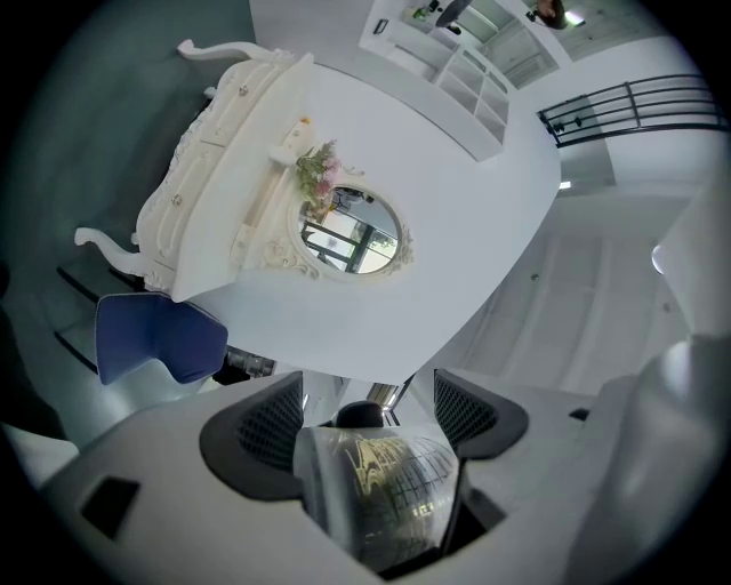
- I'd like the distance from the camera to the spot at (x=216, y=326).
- 66.1 centimetres.
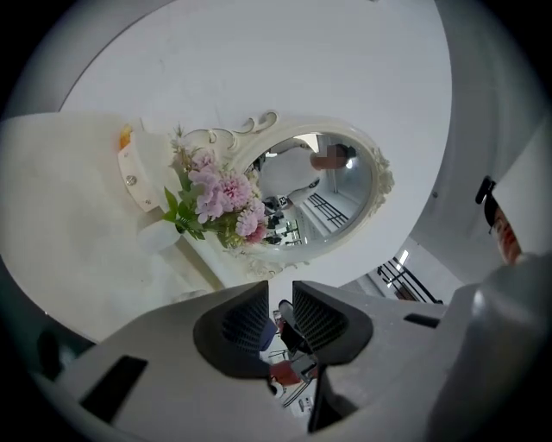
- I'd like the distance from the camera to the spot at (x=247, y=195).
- 20.5 centimetres.
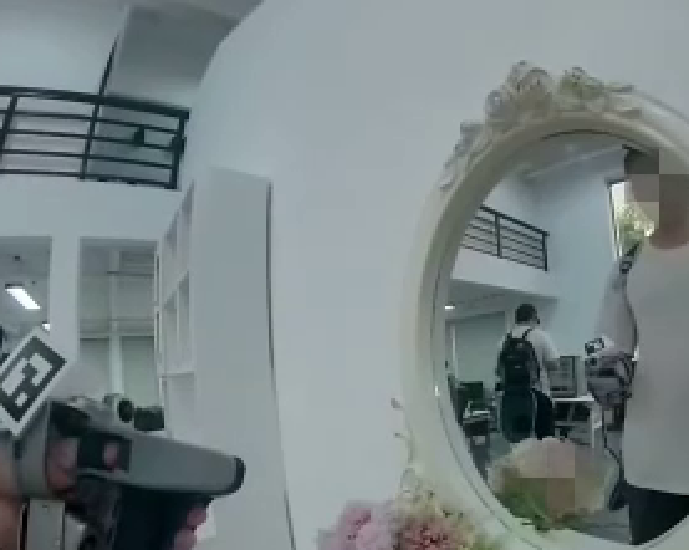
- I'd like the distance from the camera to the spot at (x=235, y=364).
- 116.3 centimetres.
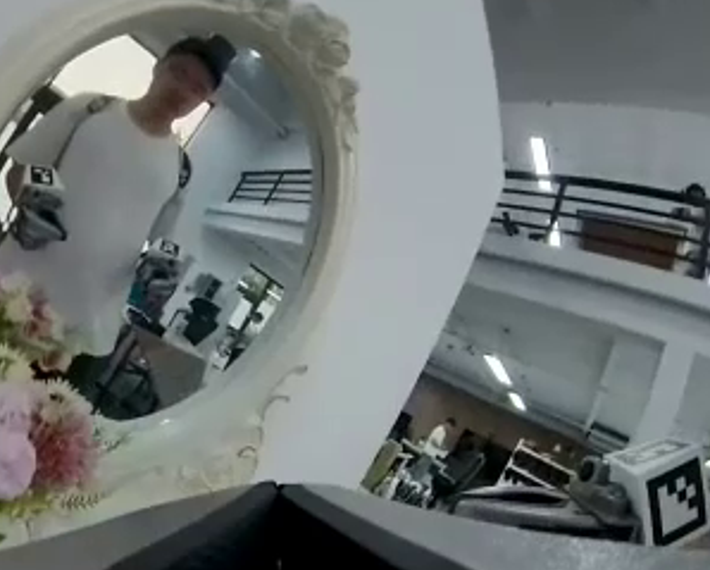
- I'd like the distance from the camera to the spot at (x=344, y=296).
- 63.9 centimetres.
